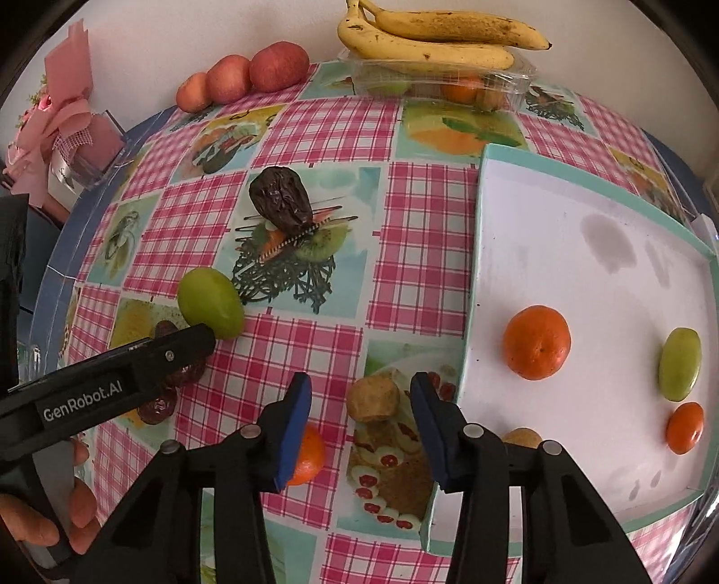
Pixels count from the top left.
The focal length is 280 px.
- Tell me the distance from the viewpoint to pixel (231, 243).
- 0.188 meters
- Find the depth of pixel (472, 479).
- 0.060 meters
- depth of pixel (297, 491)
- 0.130 meters
